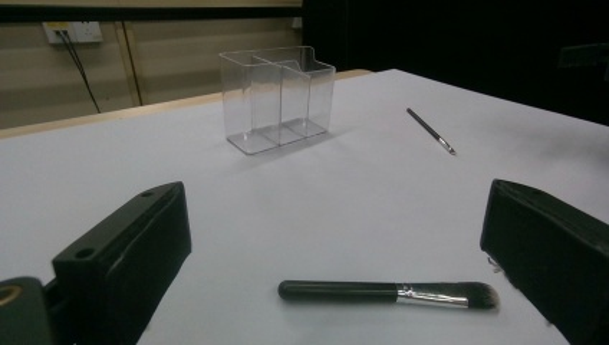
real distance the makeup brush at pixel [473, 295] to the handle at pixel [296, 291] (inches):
4.5
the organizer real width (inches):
5.1
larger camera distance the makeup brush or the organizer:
organizer
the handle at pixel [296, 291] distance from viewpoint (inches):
7.7
